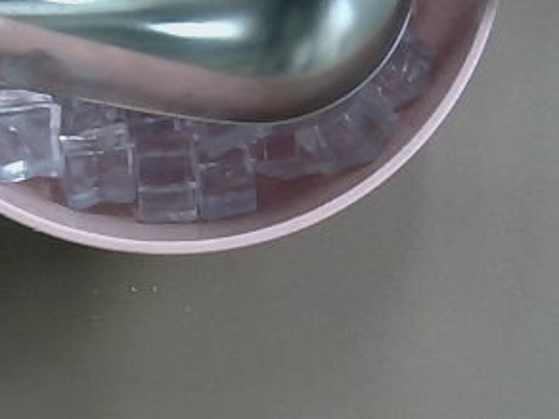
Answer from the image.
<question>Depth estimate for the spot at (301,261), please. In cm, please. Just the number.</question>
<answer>34.7</answer>
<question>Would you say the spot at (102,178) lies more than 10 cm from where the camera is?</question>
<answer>Yes</answer>
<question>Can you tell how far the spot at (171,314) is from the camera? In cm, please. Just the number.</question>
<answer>34.0</answer>
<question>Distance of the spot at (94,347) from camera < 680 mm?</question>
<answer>Yes</answer>
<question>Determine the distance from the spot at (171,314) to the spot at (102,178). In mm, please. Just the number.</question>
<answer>73</answer>
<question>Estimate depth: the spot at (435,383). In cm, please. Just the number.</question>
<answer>34.5</answer>
